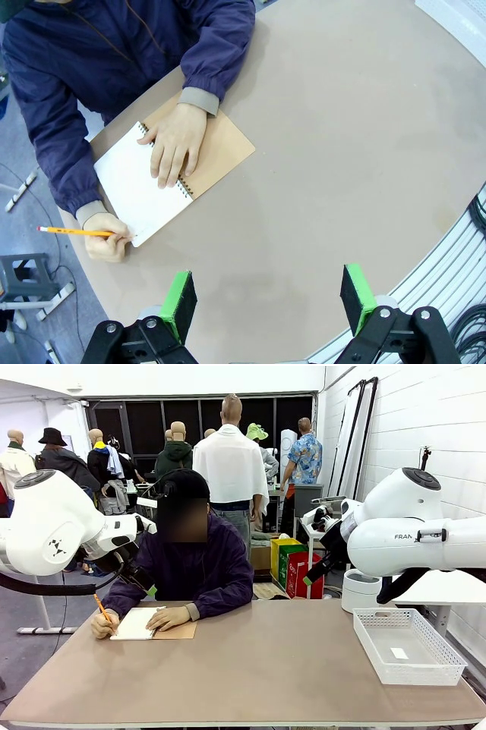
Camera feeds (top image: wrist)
[request] Depth of the notebook at [221, 148] from the viewer? I need it in millimeters. Roughly is fine. Say it as you would aloud.
[reply] Four hundred eighty millimetres
[request] From the camera, how far is the table at [341, 152]? I need it in millimeters. Roughly is fine. Say it as you would aloud.
[reply] Four hundred thirty-eight millimetres
[request] So how far away from us is pixel [258, 60] in this picture? I need it in millimeters. Roughly is fine. Say it as you would aloud.
[reply] Five hundred nine millimetres
[request] How far from the camera would you say pixel [110, 281] is? I need it in millimeters. Roughly is fine. Say it as you would aloud.
[reply] Four hundred sixty-seven millimetres
